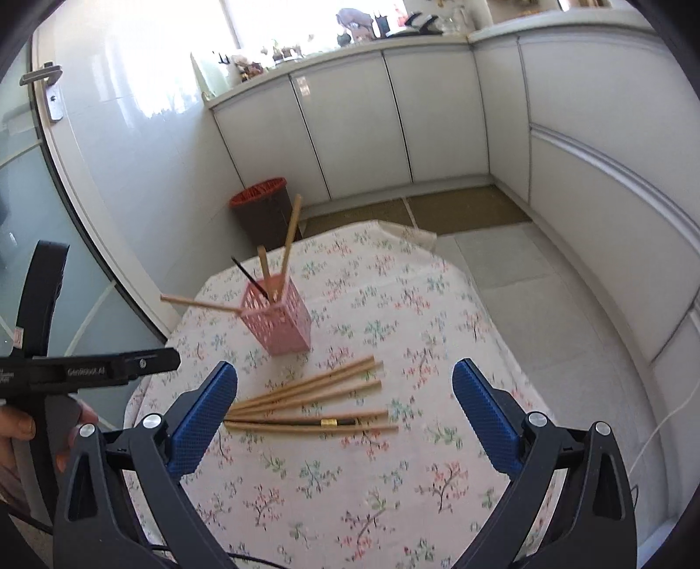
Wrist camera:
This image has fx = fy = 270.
The distance between the lens and the spot at pixel (x=235, y=131) is 40.0 inches.
The camera sees the spot at pixel (x=297, y=181) at a depth of 47.3 inches.
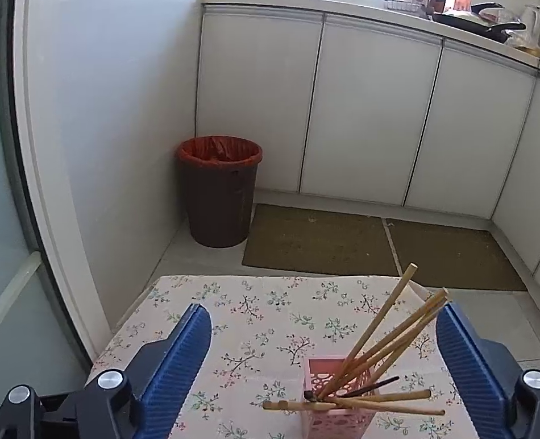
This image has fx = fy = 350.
The distance between the lens and the spot at pixel (x=344, y=222) is 51.2 inches.
The camera sees the spot at pixel (x=530, y=268) at a depth of 37.1 inches.
